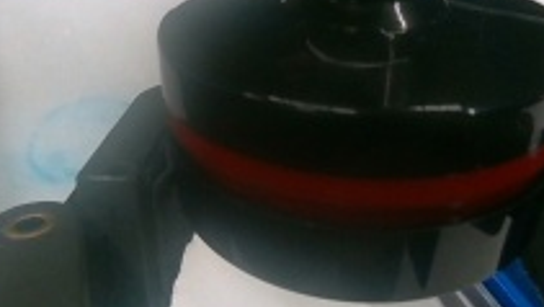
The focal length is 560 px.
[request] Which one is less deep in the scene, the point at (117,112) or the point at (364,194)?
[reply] the point at (364,194)
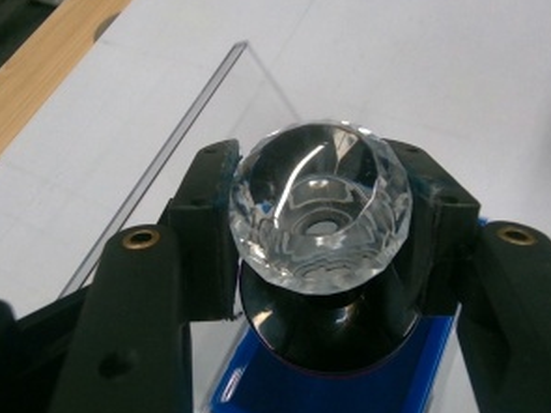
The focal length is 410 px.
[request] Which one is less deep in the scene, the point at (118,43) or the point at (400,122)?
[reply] the point at (400,122)
